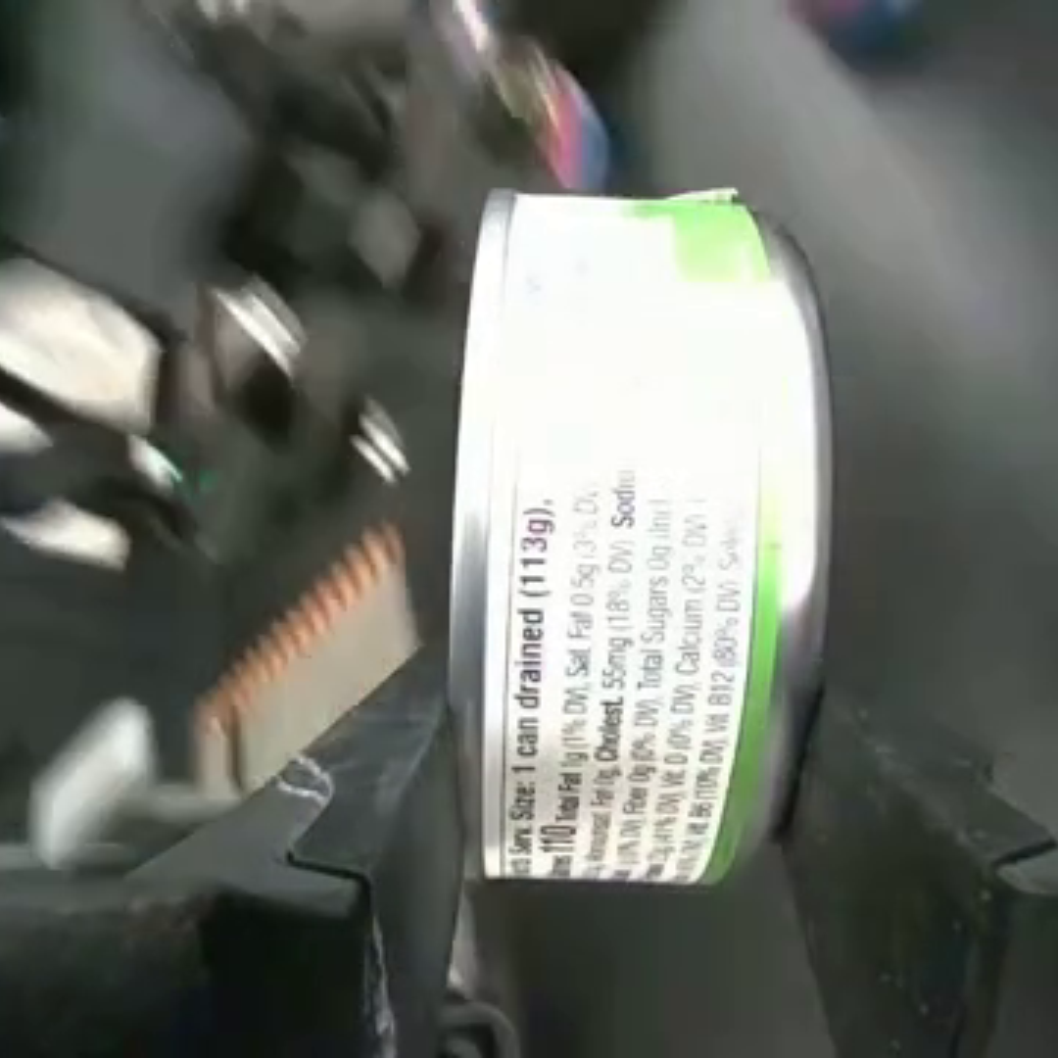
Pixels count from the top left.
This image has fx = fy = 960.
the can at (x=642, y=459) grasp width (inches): 1.3
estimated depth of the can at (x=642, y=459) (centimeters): 8.3
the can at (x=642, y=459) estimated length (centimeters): 7.1
